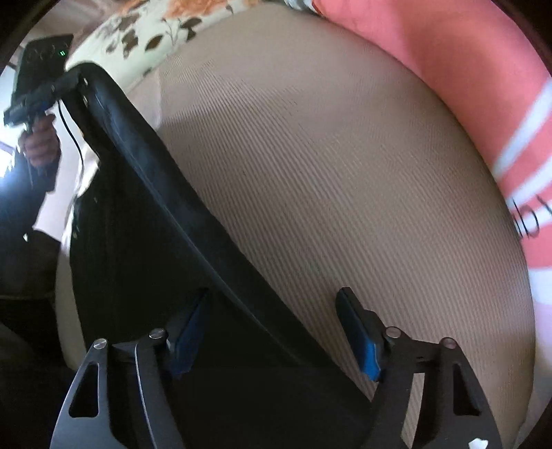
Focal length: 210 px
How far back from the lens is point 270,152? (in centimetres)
Approximately 13.8 centimeters.

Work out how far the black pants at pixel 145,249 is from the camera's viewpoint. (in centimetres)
About 15.0 centimeters.

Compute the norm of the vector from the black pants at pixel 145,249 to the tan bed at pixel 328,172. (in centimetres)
It comes to 14.9 centimeters.

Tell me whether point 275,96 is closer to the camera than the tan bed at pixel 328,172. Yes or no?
No.

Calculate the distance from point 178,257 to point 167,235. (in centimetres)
My estimate is 2.2 centimeters.

